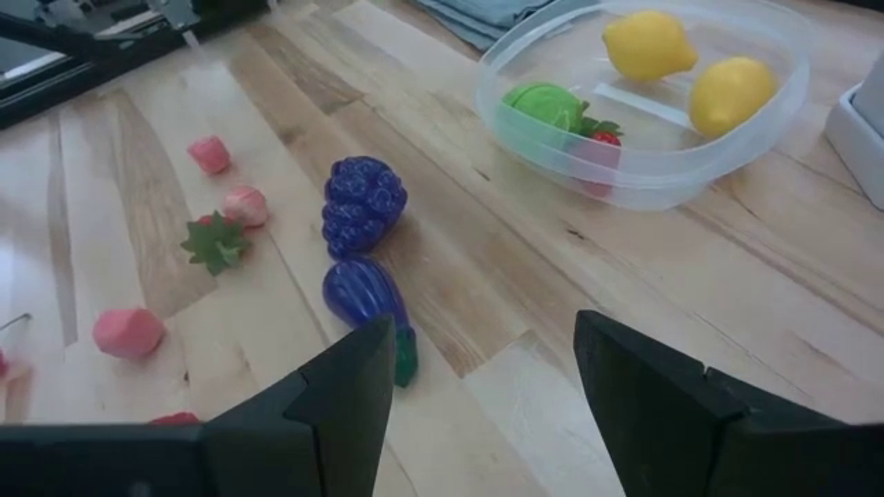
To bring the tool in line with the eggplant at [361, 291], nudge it left.
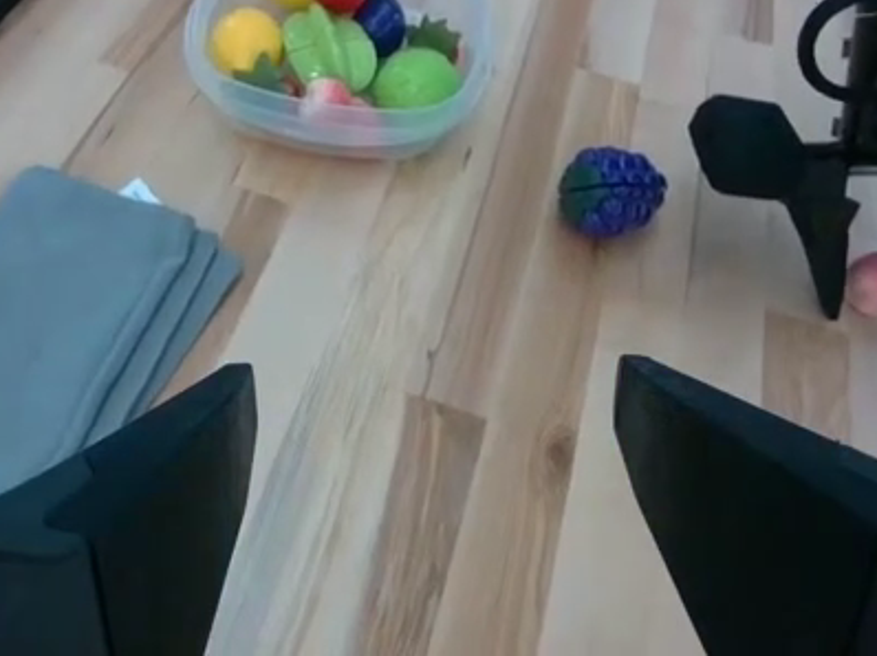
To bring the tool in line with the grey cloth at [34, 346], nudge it left.
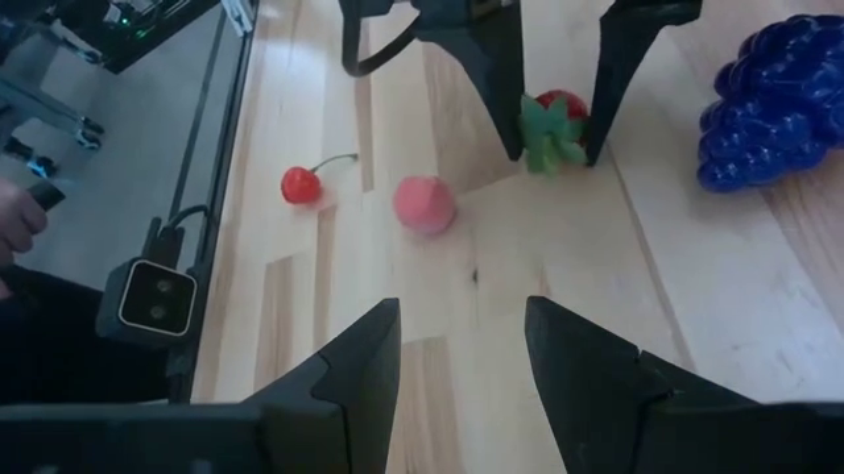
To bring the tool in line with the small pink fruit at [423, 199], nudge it left.
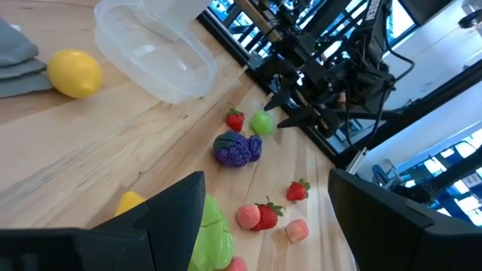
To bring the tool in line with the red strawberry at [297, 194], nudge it right.
